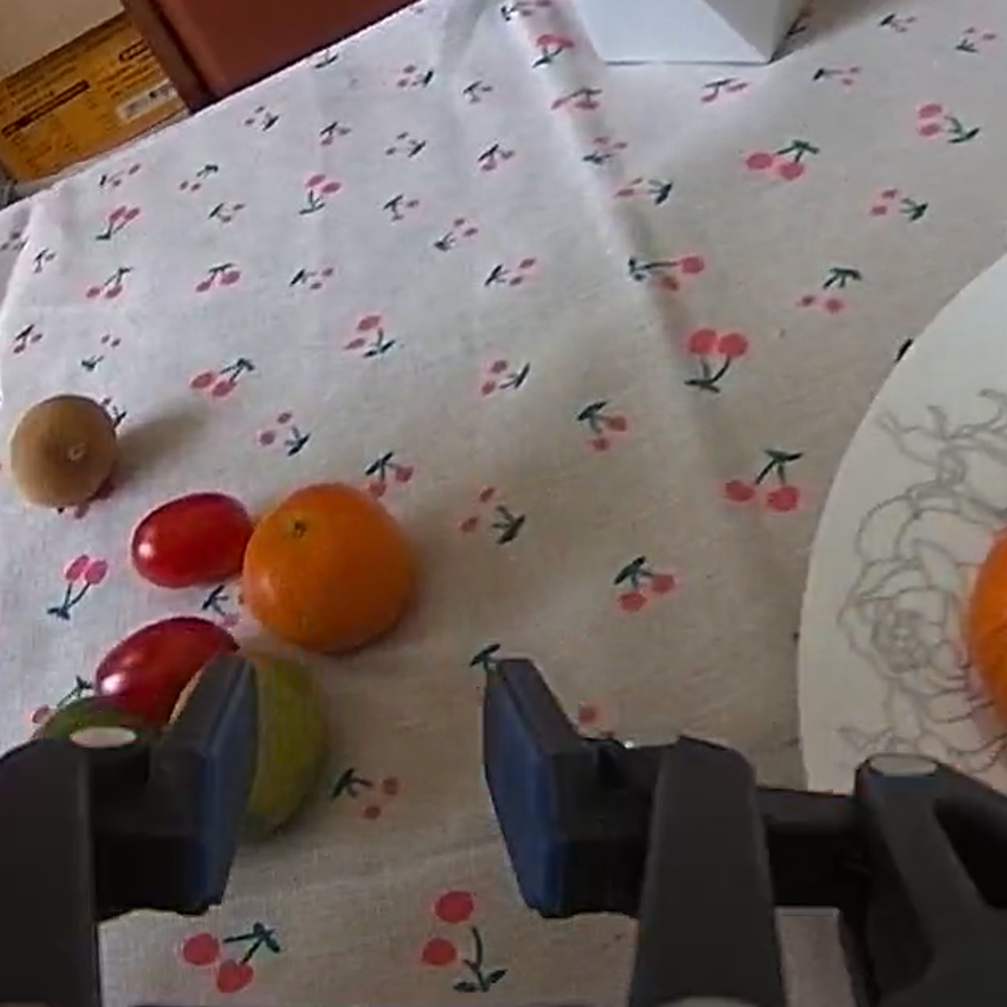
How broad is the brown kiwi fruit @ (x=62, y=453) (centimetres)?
Just about 3 centimeters.

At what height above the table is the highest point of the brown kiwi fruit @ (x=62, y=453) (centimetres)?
It reaches 2 centimeters.

